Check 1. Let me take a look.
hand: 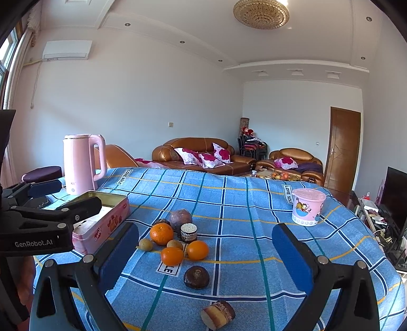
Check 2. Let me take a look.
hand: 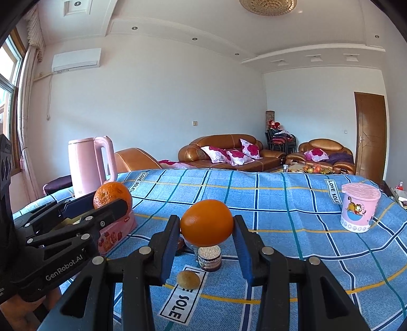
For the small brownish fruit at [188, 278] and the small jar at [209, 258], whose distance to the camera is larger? The small jar is more distant.
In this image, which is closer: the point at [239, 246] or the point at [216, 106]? The point at [239, 246] is closer.
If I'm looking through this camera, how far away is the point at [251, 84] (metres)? About 3.83 m from the camera.
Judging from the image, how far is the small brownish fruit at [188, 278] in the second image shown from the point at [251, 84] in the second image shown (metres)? It's about 4.53 m.
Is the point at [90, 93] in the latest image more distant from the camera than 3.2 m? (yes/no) no
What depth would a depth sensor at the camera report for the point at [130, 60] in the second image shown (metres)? Roughly 2.04 m.
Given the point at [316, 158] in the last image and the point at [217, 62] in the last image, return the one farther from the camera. I'd go with the point at [217, 62] in the last image.
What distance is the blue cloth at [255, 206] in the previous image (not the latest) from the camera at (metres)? Roughly 0.46 m.
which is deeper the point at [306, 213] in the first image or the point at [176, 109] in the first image The point at [176, 109] in the first image is farther.
